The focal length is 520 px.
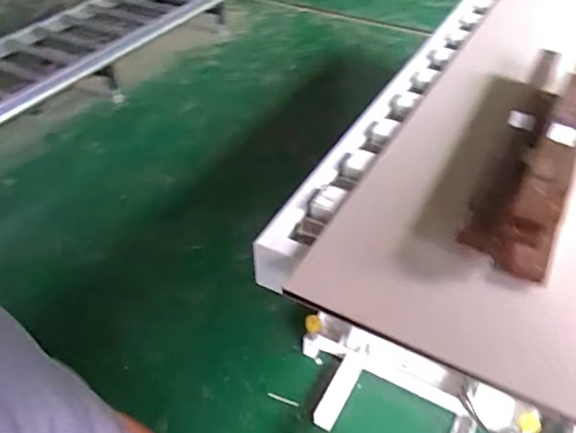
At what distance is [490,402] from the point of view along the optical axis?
4.907 ft

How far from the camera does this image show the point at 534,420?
1425 millimetres

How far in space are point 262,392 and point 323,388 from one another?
0.187 metres

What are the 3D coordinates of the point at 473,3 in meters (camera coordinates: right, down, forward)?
(0.690, -0.791, 1.944)

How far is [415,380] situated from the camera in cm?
160.7

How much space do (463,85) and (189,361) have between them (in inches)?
46.66

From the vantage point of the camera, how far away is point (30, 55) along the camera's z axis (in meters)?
2.390

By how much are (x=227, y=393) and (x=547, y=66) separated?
4.237 feet

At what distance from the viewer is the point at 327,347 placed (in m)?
1.678

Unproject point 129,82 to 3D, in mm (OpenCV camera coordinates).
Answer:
(-832, -703, 2759)

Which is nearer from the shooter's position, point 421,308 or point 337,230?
point 421,308

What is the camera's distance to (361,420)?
61.44 inches

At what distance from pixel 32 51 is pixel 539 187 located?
7.527ft

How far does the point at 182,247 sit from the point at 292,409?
763 mm

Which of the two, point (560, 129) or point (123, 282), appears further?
point (123, 282)

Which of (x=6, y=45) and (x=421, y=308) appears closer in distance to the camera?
(x=421, y=308)

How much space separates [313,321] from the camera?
1623mm

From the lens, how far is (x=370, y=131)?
1343 mm

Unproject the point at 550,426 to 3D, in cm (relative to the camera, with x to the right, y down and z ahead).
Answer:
(73.4, 58.6, 145.4)

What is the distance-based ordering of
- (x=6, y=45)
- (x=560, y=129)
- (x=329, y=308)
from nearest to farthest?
(x=329, y=308), (x=560, y=129), (x=6, y=45)

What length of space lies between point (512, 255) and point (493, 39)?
39.15 inches

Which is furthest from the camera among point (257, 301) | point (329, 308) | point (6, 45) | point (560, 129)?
point (6, 45)

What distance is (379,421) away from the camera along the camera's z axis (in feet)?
5.096
